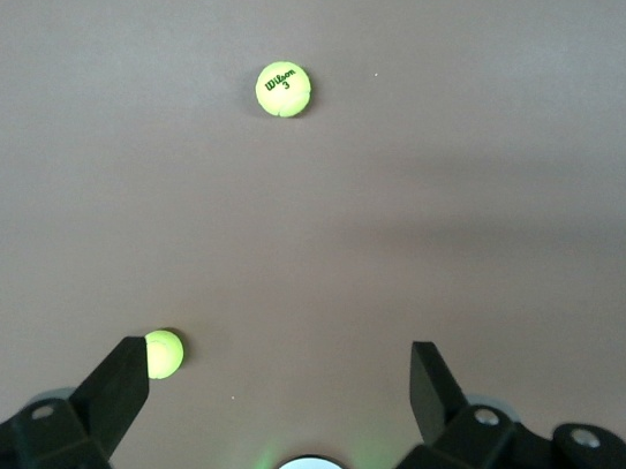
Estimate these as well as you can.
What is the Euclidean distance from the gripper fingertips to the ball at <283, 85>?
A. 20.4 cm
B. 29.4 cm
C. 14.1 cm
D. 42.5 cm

D. 42.5 cm

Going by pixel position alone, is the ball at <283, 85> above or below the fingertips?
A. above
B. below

A. above

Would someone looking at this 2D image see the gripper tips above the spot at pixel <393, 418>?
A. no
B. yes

B. yes

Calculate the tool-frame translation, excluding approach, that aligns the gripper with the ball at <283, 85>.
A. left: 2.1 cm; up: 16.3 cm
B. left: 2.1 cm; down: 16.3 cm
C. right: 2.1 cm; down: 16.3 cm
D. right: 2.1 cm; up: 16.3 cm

A. left: 2.1 cm; up: 16.3 cm

